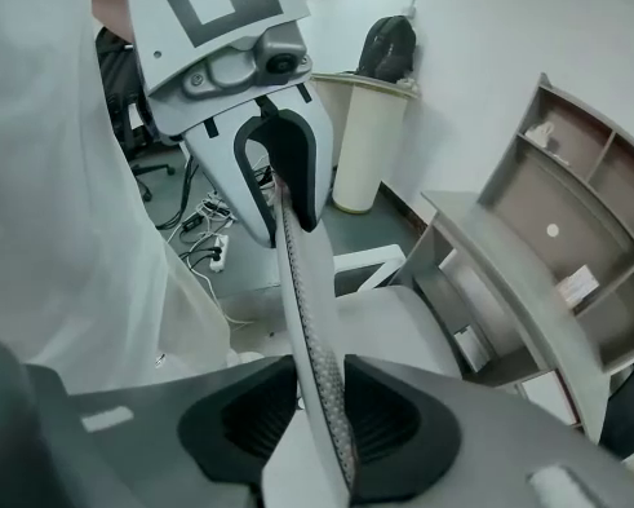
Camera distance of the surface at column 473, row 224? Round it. 0.57 metres
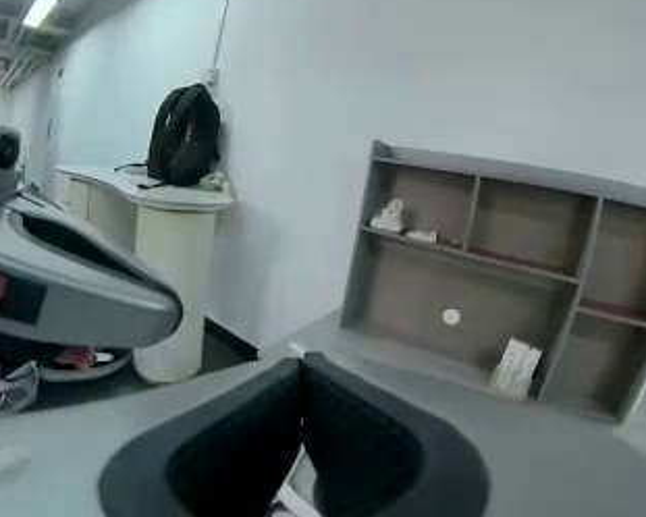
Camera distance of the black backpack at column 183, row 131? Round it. 1.30 metres
